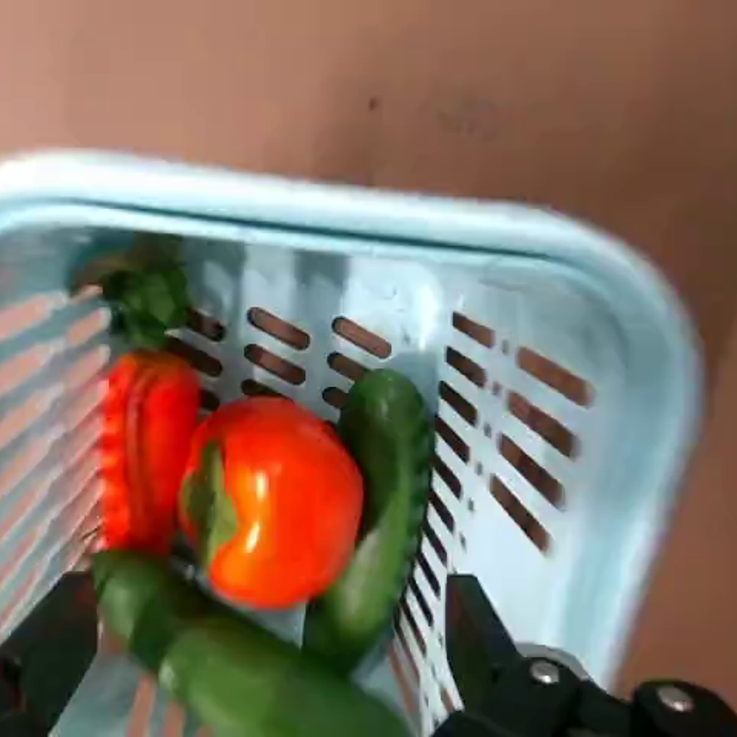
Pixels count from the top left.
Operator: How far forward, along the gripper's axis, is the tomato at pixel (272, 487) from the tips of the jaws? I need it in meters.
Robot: 0.074 m
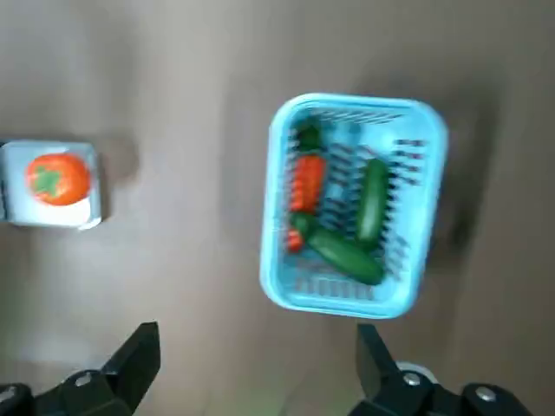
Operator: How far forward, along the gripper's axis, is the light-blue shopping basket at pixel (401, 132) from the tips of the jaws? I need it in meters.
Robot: 0.351 m
